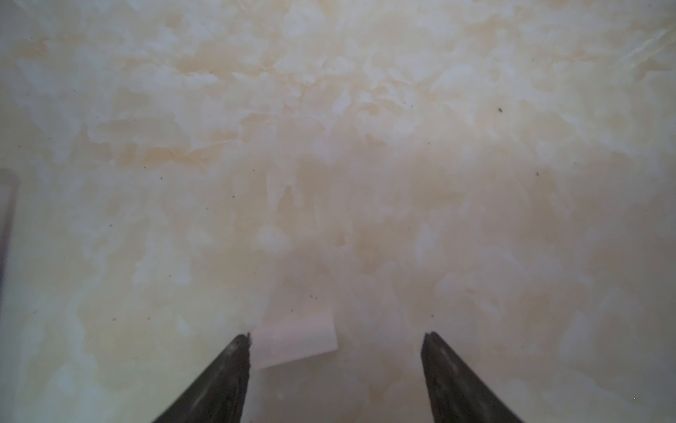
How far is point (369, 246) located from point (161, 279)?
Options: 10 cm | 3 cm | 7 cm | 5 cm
10 cm

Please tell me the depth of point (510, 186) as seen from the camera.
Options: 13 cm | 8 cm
13 cm

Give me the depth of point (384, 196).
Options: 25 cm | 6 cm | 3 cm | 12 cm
12 cm

